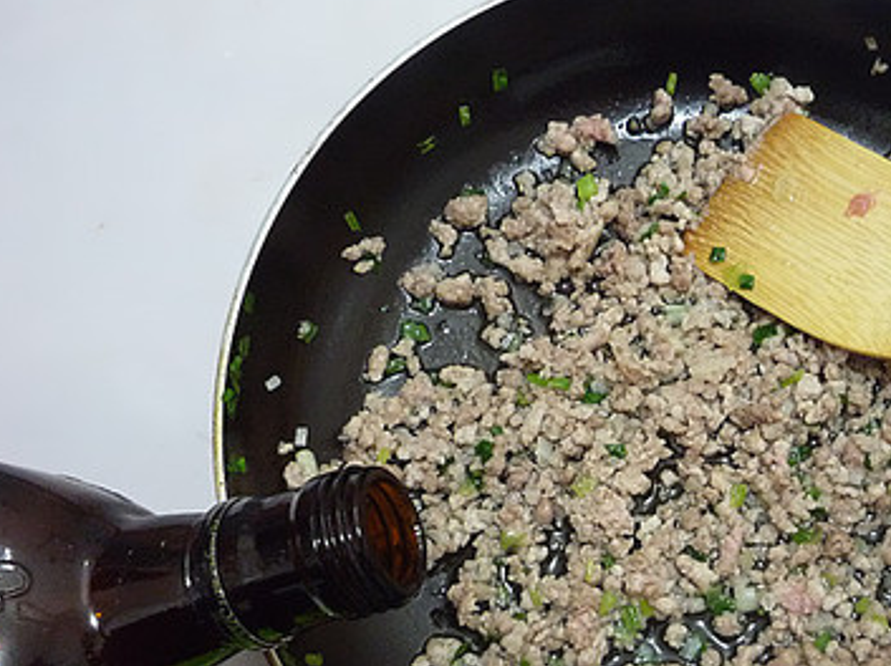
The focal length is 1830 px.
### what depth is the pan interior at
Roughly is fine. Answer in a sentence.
The camera sees the pan interior at a depth of 21 inches.

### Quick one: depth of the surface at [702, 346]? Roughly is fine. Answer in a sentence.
The range from the camera to the surface at [702, 346] is 21 inches.

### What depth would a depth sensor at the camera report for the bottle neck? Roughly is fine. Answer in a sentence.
The bottle neck has a depth from the camera of 16 inches.

